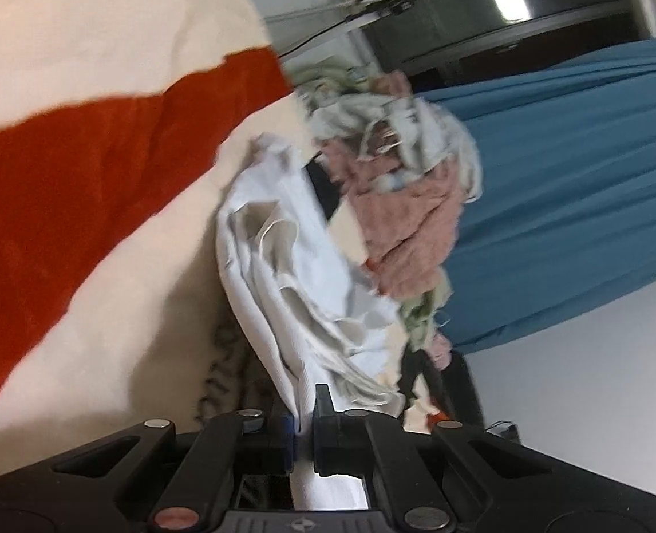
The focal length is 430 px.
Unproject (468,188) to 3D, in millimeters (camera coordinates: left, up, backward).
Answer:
(-513, 287, -1479)

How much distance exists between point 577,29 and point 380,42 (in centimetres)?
101.3

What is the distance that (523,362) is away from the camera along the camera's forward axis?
2099mm

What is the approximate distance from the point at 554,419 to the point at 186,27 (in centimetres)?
206.4

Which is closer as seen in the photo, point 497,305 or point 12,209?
point 12,209

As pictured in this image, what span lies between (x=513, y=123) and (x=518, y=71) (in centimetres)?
32.2

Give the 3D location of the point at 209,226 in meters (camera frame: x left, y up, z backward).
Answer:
(0.079, 0.027, -0.277)

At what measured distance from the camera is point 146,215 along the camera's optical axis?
0.23 metres

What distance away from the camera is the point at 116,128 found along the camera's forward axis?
218mm

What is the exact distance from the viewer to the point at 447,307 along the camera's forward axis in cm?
217.3

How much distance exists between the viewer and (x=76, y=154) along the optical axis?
17.5cm

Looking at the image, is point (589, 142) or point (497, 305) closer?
point (589, 142)

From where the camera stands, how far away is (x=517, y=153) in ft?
5.73

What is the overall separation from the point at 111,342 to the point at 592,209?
88.71 inches

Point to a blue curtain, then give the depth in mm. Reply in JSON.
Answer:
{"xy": [569, 180], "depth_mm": 1792}

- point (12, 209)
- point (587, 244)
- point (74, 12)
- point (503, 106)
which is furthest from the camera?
point (587, 244)

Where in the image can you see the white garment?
(277, 260)

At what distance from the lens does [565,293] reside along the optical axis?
6.917 feet

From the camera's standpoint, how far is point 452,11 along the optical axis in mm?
1592
